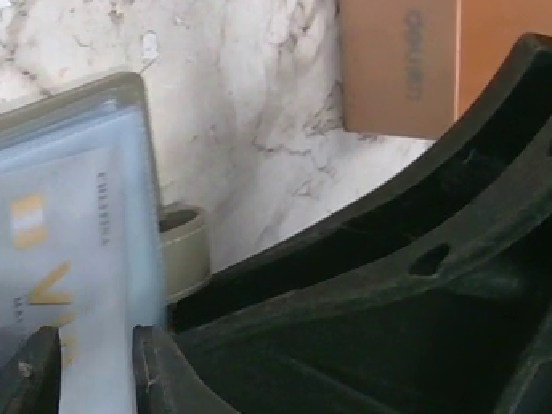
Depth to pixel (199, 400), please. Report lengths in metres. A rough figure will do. about 0.10 m
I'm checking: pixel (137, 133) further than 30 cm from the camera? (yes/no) no
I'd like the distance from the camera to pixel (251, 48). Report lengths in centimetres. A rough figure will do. about 22 cm
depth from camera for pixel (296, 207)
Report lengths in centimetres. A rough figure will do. about 26 cm
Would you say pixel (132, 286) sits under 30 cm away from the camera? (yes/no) yes
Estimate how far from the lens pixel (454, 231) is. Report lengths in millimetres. about 155 mm
